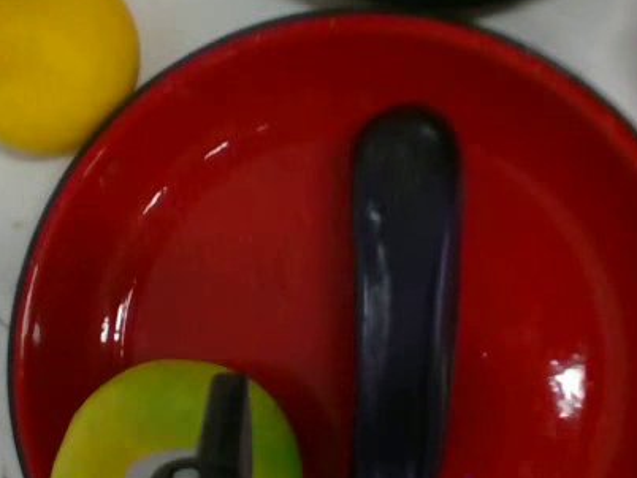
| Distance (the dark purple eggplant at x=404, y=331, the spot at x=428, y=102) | 89 mm |
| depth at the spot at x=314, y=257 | 347 mm |
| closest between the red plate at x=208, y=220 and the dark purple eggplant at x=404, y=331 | the dark purple eggplant |
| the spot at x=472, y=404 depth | 333 mm |
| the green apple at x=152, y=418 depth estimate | 282 mm |
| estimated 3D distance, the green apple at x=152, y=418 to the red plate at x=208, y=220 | 94 mm |
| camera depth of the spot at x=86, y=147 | 333 mm |
